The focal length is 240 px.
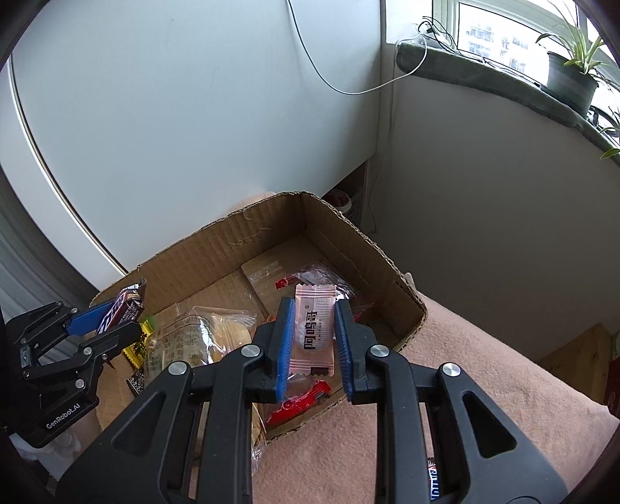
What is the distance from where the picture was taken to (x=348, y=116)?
0.436m

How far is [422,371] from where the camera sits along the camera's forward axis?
2.70 inches

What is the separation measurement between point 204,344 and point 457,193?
0.609 m

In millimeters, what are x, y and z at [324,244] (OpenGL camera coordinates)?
(13, 0, -233)

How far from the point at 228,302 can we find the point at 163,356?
0.322 ft

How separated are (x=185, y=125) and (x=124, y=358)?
0.255m

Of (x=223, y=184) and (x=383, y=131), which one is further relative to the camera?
(x=383, y=131)

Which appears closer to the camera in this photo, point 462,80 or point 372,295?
point 372,295

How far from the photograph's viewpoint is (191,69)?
0.578 feet

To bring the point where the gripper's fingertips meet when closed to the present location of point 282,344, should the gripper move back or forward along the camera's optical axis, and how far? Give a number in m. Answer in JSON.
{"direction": "back", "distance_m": 0.047}

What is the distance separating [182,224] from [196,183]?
2.17 inches

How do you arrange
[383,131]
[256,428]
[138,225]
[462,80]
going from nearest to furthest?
[256,428], [138,225], [462,80], [383,131]

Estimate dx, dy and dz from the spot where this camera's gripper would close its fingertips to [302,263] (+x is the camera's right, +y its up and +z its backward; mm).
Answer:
(-10, 18, -106)

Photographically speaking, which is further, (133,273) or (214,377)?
(133,273)

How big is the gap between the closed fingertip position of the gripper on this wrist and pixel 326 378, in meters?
0.076

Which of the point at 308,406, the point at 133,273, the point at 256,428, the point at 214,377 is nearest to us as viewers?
the point at 214,377

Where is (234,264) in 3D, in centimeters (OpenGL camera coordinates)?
(-7.8, -2.0, -23.4)

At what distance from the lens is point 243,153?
11.71 inches

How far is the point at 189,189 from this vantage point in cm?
25.7

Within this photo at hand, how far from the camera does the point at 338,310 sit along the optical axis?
0.108m

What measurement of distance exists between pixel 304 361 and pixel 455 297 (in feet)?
2.588

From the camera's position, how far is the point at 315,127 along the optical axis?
1.248 feet

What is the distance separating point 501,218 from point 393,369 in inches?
23.27

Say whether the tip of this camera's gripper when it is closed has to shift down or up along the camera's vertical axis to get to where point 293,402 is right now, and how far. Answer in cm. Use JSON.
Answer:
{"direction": "down", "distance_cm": 7.9}

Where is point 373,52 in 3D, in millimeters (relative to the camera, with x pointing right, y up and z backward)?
(135, 418, -381)

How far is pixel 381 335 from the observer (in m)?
0.184

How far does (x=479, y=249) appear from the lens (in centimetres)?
54.4
